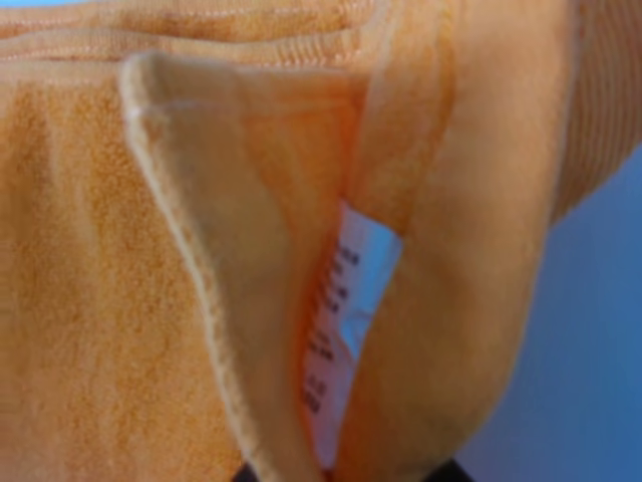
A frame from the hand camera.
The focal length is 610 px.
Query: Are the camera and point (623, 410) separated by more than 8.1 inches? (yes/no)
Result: no
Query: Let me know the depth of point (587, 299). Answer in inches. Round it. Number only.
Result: 5
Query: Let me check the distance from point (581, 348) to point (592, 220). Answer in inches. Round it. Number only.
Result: 1
